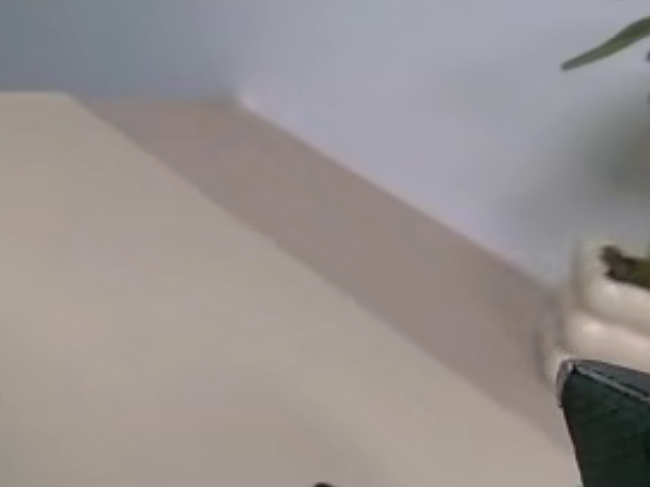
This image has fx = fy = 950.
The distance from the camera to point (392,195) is 0.840 m.
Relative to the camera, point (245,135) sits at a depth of 0.876 m.
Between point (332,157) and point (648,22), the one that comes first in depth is point (648,22).
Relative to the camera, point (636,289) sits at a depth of 0.601 m.
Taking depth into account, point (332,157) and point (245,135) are 0.081 m apart.
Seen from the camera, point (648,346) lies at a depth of 0.606 m.
